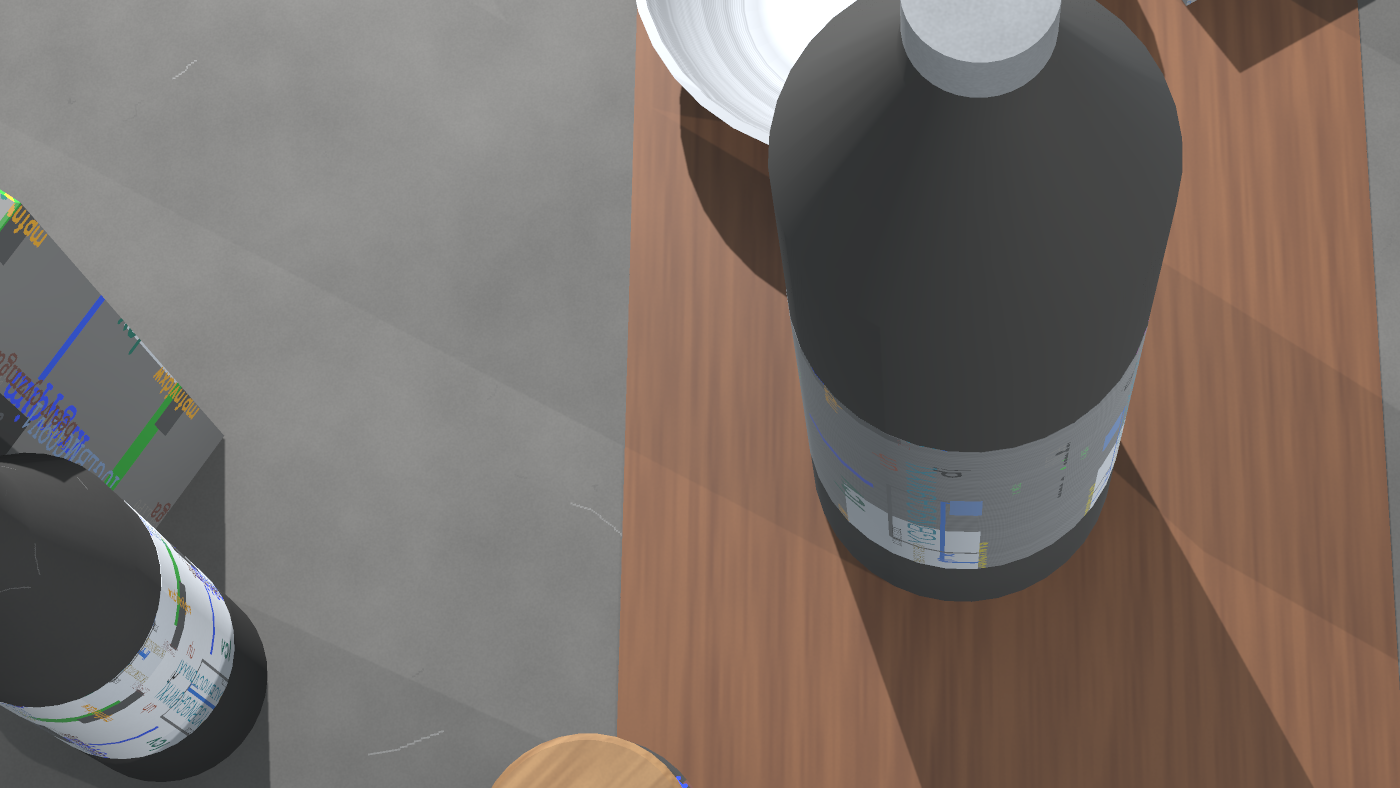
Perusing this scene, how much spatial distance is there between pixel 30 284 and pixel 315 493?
0.548 ft

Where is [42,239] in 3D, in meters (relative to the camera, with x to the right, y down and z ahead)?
(-0.159, -0.037, 0.648)

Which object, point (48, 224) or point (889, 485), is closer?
point (889, 485)

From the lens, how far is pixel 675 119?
831 mm

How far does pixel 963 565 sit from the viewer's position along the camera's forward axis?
2.416ft

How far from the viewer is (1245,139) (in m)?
0.814

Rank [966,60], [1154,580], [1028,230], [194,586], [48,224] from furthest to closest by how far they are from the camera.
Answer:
[48,224] → [1154,580] → [194,586] → [1028,230] → [966,60]

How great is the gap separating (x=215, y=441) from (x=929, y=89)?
1.182 feet

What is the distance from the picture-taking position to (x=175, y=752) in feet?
2.465

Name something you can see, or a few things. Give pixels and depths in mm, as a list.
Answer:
- bottle (970, 275): 543 mm

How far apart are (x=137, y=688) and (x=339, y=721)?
103 mm

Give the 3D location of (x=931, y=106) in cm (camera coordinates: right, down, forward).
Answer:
(4.5, -5.5, 51.6)

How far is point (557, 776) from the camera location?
2.183 feet

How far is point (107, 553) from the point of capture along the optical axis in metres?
0.648

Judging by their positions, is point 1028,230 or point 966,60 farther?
point 1028,230

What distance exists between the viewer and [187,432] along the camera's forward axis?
0.786 m

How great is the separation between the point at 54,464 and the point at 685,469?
0.685 ft

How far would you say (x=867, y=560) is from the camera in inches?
30.43
